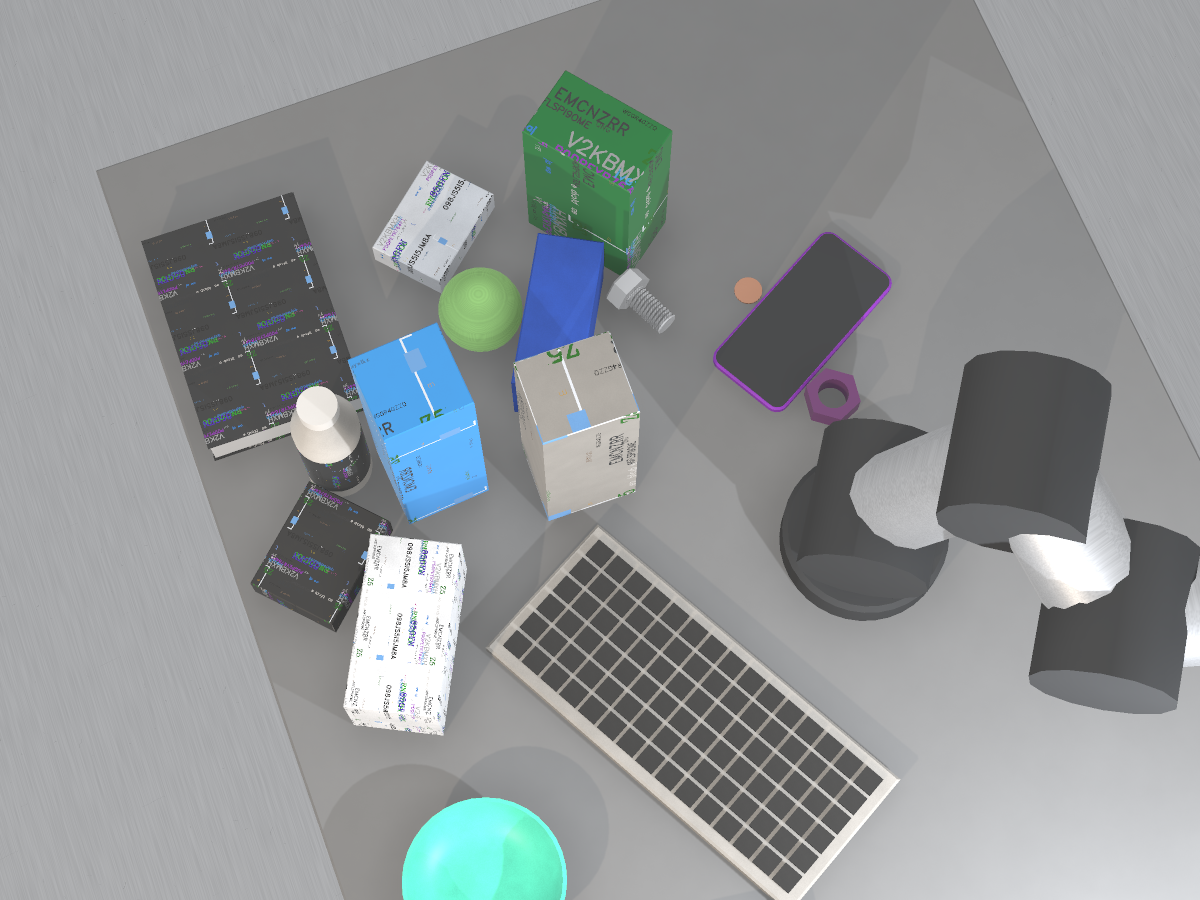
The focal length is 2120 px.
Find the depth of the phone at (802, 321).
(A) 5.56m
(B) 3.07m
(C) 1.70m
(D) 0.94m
C
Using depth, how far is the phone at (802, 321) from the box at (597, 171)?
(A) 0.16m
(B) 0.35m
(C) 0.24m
C
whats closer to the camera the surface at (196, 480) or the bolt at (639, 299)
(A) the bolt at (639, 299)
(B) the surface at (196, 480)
A
